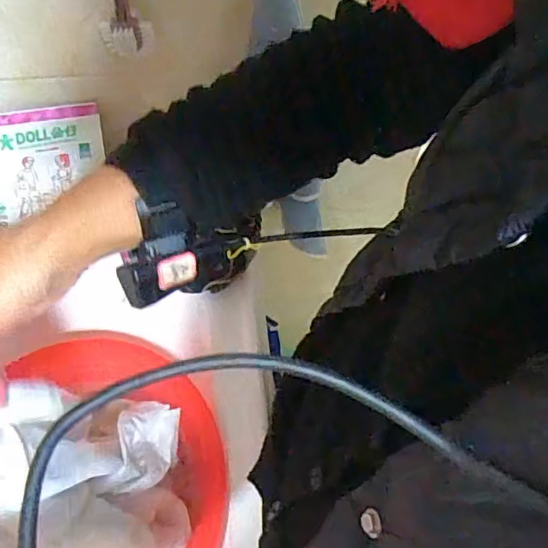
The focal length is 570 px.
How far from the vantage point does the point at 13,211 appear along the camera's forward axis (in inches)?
27.28

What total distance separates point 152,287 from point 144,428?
31.3 cm

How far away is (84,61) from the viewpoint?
67.3cm

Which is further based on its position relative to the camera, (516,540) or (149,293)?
(149,293)

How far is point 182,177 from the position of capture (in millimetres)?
381

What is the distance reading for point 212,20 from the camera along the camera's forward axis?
66.6cm

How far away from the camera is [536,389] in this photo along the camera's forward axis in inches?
6.75

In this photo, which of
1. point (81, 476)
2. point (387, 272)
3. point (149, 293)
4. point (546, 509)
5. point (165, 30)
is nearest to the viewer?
point (546, 509)

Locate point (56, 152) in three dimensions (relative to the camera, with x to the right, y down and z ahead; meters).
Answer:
(-0.283, -0.158, 0.704)

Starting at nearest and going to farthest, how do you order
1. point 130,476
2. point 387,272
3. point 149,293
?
point 387,272 → point 149,293 → point 130,476

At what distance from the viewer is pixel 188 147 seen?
1.215 ft

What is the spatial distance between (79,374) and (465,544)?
62.4 centimetres

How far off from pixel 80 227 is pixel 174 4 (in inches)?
17.22

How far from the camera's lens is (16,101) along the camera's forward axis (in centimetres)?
70.1

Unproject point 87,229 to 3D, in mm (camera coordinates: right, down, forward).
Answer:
(-107, -26, 315)

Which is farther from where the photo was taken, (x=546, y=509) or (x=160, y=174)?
(x=160, y=174)

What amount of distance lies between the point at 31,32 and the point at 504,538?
667 millimetres

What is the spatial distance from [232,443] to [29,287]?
1.666 ft

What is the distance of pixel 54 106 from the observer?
27.97 inches

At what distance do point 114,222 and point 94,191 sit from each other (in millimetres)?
22

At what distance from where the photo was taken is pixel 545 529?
0.164 metres

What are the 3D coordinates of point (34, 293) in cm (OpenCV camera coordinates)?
(-13.0, 1.0, 30.0)
